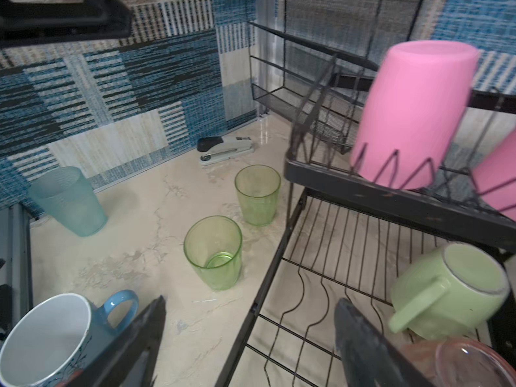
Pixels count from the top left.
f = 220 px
Input: If the wrist camera rolled 180 degrees about its lens axis, on which side of the pink cup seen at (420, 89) would the blue glazed handled mug seen at (65, 332) appear, right or left? Format: JSON
Output: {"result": "right"}
Input: If the image were rotated 90 degrees counterclockwise, would the pink cup be above or below the blue glazed handled mug seen at (65, 332)? Format: JSON
Output: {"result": "above"}
Input: If the two were slid sideways, each keeping its distance from the camera, until they overlapped in the picture, which of the pink cup or the blue glazed handled mug seen at (65, 332) would be on top? Format: JSON
Output: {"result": "the pink cup"}
Input: In photo terms, if a rope tied to the green mug seen at (452, 288) is pulled rightwards, does the green mug seen at (452, 288) move away from the centre or toward the centre? Format: JSON
Output: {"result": "away from the centre"}
